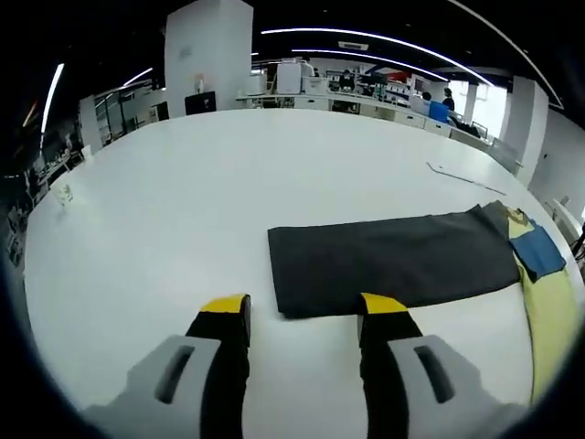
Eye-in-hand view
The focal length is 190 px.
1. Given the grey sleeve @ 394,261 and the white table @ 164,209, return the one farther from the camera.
Comparing the white table @ 164,209 and the grey sleeve @ 394,261, the more distant object is the white table.
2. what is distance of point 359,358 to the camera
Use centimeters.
In this image, the depth of point 359,358 is roughly 9.6 cm.
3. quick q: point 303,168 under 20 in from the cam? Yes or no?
yes
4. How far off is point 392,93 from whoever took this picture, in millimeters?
The distance from the camera to point 392,93 is 4228 mm.
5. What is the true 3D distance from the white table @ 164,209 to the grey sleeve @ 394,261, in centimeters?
The straight-line distance between the white table @ 164,209 and the grey sleeve @ 394,261 is 27.2 cm.
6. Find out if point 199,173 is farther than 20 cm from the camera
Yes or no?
yes
